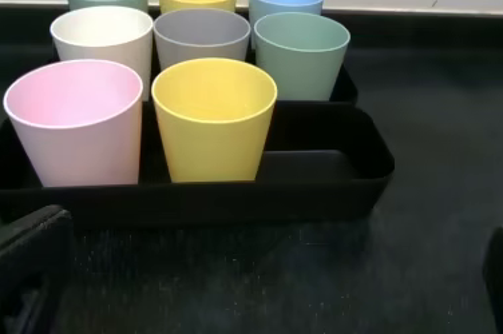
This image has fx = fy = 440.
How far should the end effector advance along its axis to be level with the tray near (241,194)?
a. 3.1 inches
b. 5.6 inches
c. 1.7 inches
b. 5.6 inches

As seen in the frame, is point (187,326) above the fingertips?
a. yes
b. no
b. no

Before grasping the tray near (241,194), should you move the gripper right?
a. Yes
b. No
b. No

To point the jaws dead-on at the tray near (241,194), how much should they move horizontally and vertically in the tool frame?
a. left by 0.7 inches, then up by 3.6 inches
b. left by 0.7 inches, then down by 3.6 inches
b. left by 0.7 inches, then down by 3.6 inches

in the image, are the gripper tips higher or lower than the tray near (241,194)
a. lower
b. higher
a. lower

